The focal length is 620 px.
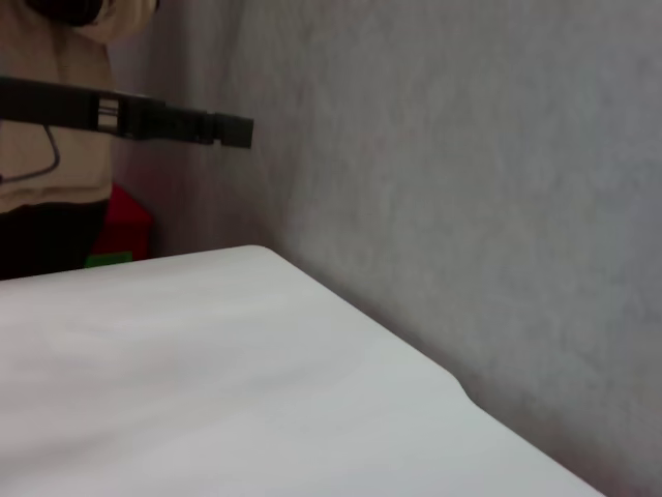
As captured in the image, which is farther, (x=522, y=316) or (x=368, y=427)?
(x=522, y=316)

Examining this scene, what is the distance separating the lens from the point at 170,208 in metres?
1.25

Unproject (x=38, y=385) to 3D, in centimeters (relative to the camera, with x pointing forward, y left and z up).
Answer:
(57.4, 27.1, -12.3)

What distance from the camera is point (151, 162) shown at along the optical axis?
129.5cm

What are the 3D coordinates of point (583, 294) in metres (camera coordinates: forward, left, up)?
(0.631, -0.246, -0.045)

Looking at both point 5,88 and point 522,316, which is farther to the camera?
point 522,316

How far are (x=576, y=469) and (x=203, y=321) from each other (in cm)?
43.8

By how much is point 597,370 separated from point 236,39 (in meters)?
0.76

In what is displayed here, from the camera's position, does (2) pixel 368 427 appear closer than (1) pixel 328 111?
Yes

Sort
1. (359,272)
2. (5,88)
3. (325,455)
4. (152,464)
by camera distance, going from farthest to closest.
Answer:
(359,272), (325,455), (152,464), (5,88)

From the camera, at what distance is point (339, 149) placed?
873 millimetres

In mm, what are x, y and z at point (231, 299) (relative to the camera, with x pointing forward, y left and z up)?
(797, 135, -63)

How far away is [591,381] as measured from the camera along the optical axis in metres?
0.64

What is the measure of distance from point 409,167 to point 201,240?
1.744 feet

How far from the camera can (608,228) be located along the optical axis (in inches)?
23.82

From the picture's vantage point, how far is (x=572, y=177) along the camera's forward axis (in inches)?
24.64

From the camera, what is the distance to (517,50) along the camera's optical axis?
2.157 feet

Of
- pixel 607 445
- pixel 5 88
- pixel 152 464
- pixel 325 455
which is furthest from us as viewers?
pixel 607 445

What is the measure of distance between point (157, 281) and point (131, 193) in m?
0.65

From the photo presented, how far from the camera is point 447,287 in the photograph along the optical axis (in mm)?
759

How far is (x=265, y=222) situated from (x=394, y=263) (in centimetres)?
28.8

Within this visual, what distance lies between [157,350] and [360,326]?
0.849 feet

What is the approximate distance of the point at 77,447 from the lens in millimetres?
514
